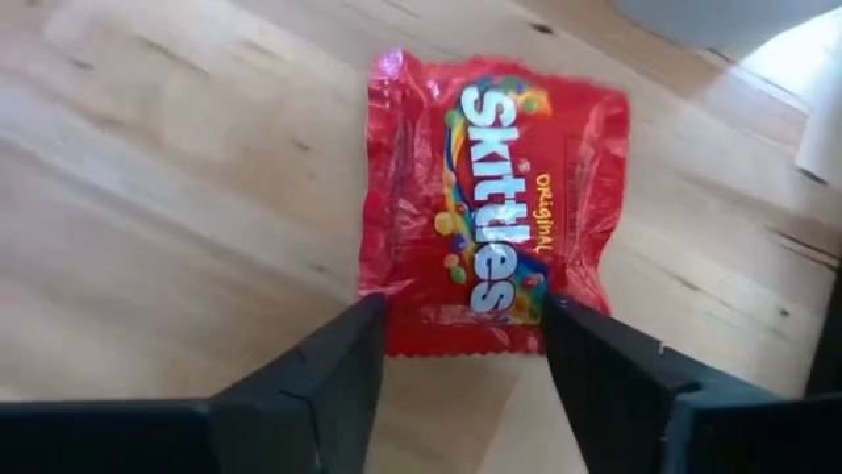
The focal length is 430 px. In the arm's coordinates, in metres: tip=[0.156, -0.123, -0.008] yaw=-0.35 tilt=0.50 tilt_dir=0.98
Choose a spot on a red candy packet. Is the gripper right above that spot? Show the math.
Red candy packet: at (497, 137)
Spot straight below the gripper: (471, 309)
Gap right in the image ≈ 0.004 m
Gap up in the image ≈ 0.042 m
Image right, in the arm's axes = (cos(yaw), sin(yaw)) = (cos(-0.35), sin(-0.35)) = (0.939, -0.343)
Image up, in the arm's axes = (-sin(yaw), cos(yaw)) = (0.343, 0.939)
Move = gap right × image right + gap up × image up = 0.004 × (0.939, -0.343) + 0.042 × (0.343, 0.939) = (0.018, 0.038) m
New position = tip + move = (0.156, -0.123) + (0.018, 0.038) = (0.174, -0.085) m
Distance to move = √(0.018² + 0.038²) = 0.042 m
Lined up (within 0.02 m)? 0.042 ≥ 0.02, so no
